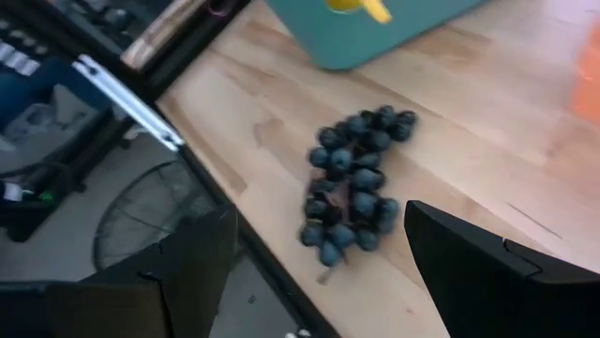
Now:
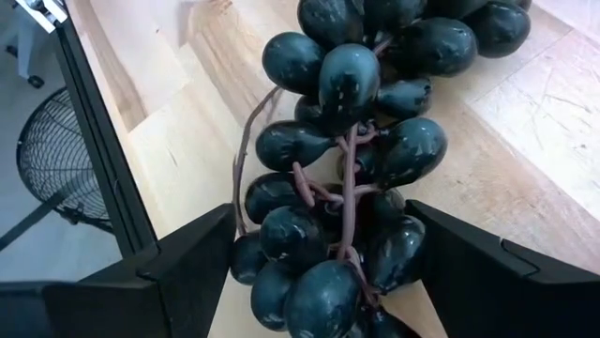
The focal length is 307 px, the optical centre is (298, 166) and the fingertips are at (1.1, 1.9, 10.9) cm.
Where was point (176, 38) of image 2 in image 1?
[255, 144]
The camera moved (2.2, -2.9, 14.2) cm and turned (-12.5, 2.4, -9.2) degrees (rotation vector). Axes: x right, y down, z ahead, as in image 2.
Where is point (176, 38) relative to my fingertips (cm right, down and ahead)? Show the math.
In image 1: (255, 144)
Lens distortion: small
Corrected for the turn = (255, 144) rotated by (12.5, -2.4, 9.2) degrees = (249, 66)
Shift in x = 249 − 176 = 73 px
Pixels from centre = 249 − 298 = -49 px
Depth = (focal length × move right − pixels from centre × move ahead) / shift = (307 × 2.2 − (-49) × 14.2) / 73 = (675.4 − (-695.8)) / 73 = 1371.2 / 73 = 18.8 cm
Right of the camera ≈ -7.5 cm
Down from the camera ≈ -8.0 cm
Offset = (right, down, depth) − fingertips = (-7.5, -8.0, 18.8) − (1.1, 1.9, 10.9) = (-8.6, -9.9, 7.9) cm
If I closed now, would that point be between the fingertips? no
